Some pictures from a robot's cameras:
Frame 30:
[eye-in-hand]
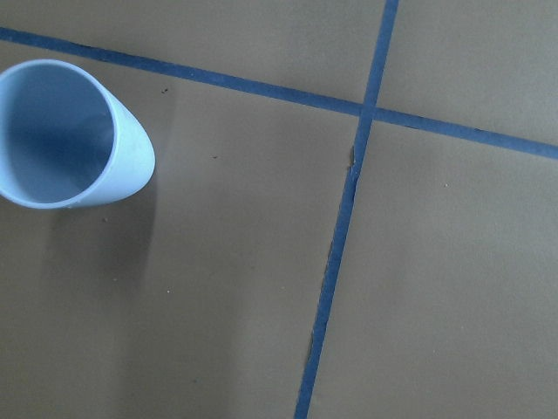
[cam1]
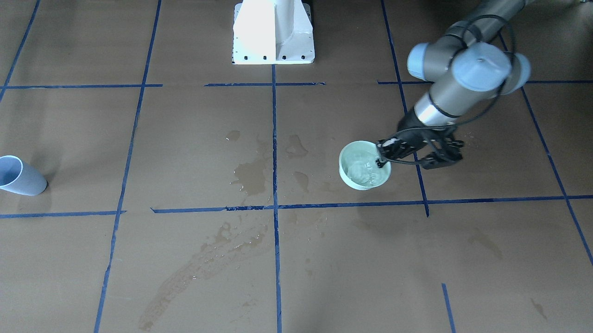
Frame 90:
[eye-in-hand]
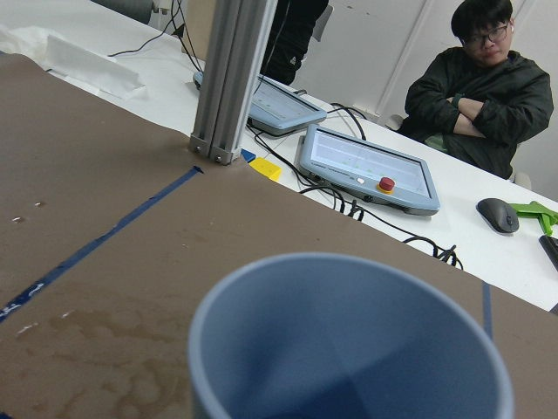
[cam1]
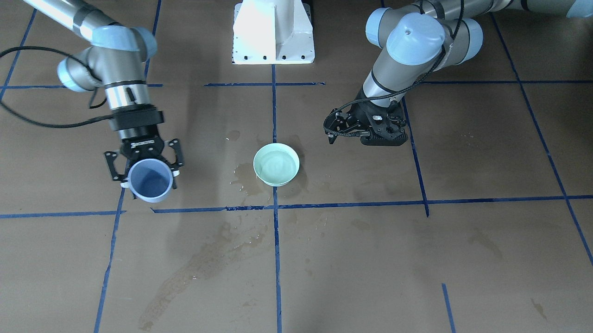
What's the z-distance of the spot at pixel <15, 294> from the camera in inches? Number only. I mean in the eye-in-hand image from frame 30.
12.5
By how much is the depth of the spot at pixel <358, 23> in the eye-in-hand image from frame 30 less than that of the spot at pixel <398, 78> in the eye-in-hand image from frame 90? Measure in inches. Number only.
75.2
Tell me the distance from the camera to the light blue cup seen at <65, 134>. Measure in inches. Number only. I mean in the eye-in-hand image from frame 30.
11.2
